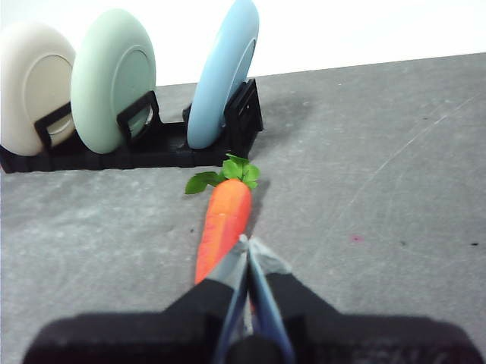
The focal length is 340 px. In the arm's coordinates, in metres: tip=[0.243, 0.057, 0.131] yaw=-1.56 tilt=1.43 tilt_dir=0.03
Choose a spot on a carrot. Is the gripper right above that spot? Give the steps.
Carrot: at (224, 223)
Where the gripper would land: below the image
Error right in the image ~ -0.033 m
Error up in the image ~ 0.142 m
Image right, in the arm's axes = (cos(yaw), sin(yaw)) = (cos(-1.56), sin(-1.56)) = (0.011, -1.000)
Image up, in the arm's axes = (-sin(yaw), cos(yaw)) = (1.000, 0.011)
Move = error right * image right + error up * image up = -0.033 * (0.011, -1.000) + 0.142 * (1.000, 0.011) = (0.142, 0.035) m
Goal = tip + move = (0.243, 0.057) + (0.142, 0.035) = (0.385, 0.092) m
Length of the move = sqrt(0.142**2 + 0.035**2) = 0.146 m
Lined up (within 0.02 m)? 0.146 >= 0.02, so no
